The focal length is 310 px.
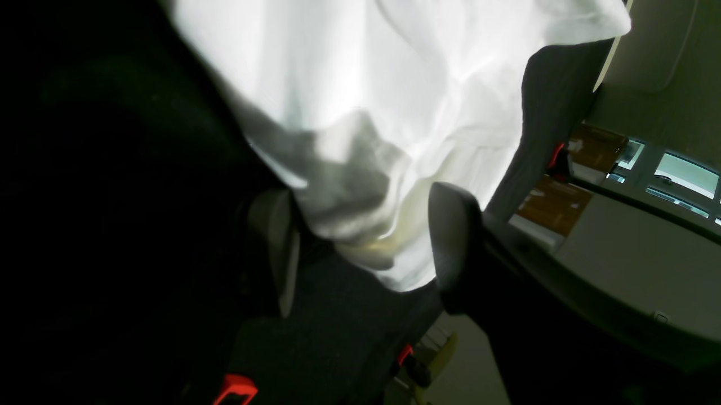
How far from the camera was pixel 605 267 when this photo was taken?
4.614ft

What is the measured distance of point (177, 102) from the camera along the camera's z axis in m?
0.068

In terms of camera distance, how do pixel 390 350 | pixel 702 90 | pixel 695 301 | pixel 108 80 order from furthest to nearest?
pixel 695 301 → pixel 702 90 → pixel 390 350 → pixel 108 80

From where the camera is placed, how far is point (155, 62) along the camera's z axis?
0.061 meters

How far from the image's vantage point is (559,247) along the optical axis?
1.384 metres

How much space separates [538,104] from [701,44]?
0.396 meters

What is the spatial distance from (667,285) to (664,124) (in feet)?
3.816

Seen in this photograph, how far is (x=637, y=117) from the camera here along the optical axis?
2.071ft

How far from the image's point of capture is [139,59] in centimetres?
5.9

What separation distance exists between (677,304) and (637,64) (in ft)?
4.322

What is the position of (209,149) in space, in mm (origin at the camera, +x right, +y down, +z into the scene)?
(-39, -14, 79)

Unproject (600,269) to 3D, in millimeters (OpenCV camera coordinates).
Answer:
(1093, 306, 1404)

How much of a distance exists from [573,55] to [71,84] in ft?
1.527

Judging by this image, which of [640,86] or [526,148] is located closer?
[526,148]

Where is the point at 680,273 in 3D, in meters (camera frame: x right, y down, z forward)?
(1.415, 0.314, 1.347)

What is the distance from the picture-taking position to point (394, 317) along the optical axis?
31.9 centimetres

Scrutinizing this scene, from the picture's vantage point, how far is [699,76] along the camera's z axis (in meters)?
0.520

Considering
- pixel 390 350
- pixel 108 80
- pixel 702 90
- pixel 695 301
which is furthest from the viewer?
pixel 695 301

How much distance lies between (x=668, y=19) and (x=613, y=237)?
1281 millimetres

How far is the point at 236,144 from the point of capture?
8.4 centimetres

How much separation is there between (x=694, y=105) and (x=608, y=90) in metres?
0.137

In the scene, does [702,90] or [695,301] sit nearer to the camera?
[702,90]

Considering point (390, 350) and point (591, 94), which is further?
point (591, 94)
